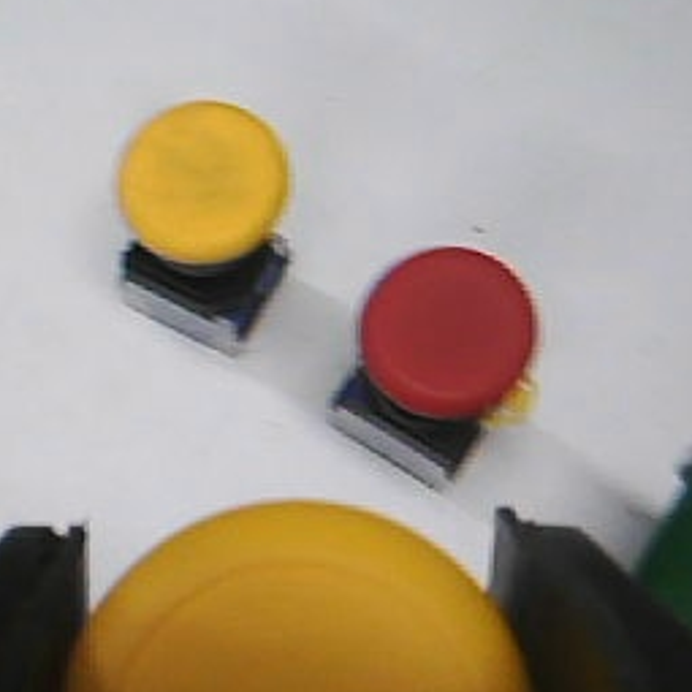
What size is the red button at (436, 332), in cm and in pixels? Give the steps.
True size ~ 3.6 cm
Edge pixels: (362, 332), (535, 332)
Size in pixels = 535 - 362 = 173 px
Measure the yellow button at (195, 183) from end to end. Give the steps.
True size ~ 3.6 cm
Edge pixels: (120, 183), (289, 183)
Size in pixels = 289 - 120 = 169 px
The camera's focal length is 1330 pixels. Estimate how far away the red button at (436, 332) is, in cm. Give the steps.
Depth = focal length * true size / size in pixels = 1330 * 3.6 / 173 = 27.7 cm
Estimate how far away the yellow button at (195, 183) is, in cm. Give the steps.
Depth = focal length * true size / size in pixels = 1330 * 3.6 / 169 = 28.3 cm
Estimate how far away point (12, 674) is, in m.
0.093
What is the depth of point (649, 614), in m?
0.103
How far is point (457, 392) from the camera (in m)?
0.273
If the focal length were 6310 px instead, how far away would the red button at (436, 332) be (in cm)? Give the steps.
Depth = focal length * true size / size in pixels = 6310 * 3.6 / 173 = 131.3 cm
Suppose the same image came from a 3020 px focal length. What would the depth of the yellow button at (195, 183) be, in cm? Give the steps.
Depth = focal length * true size / size in pixels = 3020 * 3.6 / 169 = 64.3 cm
